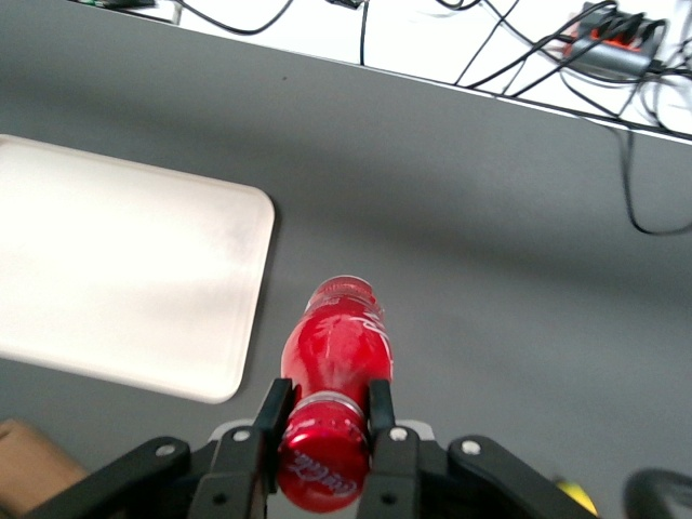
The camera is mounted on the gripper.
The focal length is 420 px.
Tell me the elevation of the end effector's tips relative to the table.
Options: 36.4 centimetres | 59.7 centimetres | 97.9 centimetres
36.4 centimetres
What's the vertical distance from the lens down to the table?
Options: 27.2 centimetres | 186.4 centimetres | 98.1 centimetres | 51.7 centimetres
51.7 centimetres
